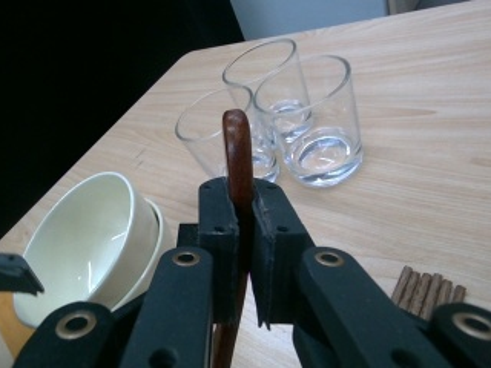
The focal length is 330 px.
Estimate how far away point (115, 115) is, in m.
1.468
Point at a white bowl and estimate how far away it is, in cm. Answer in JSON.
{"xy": [92, 244], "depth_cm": 28.8}
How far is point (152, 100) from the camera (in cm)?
59.9
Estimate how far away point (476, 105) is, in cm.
26.5
